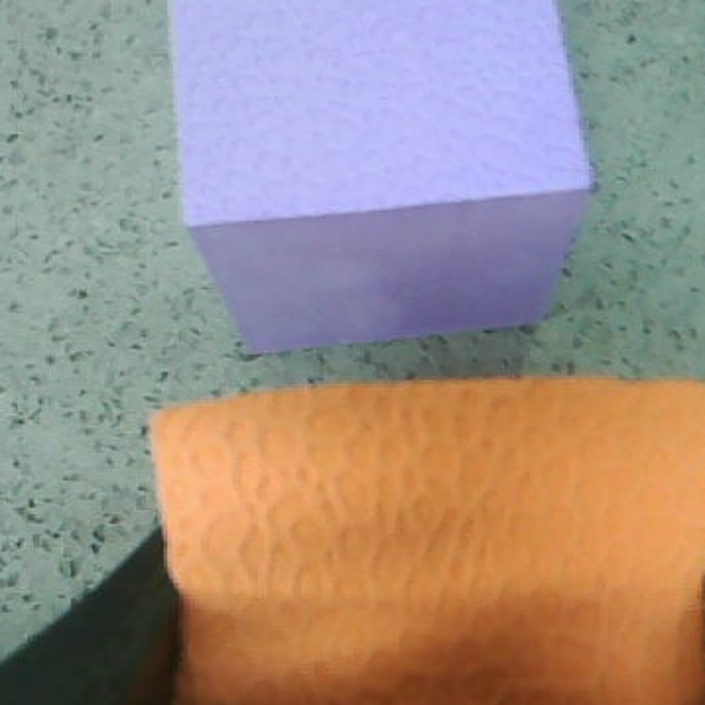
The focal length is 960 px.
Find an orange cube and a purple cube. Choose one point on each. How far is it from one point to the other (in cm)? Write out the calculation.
Orange cube: pixel (438, 512), depth ≈ 9.6 cm
Purple cube: pixel (375, 117), depth ≈ 14.4 cm
Offset in the image plane ≈ 5.2 cm
Depth offset = 14.4 − 9.6 = 4.8 cm
Distance = √(offset in the image plane² + depth offset²) = √(5.2² + 4.8²) = 7.1 cm
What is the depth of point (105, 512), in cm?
18.3
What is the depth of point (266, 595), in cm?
9.4
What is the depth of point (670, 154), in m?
0.210
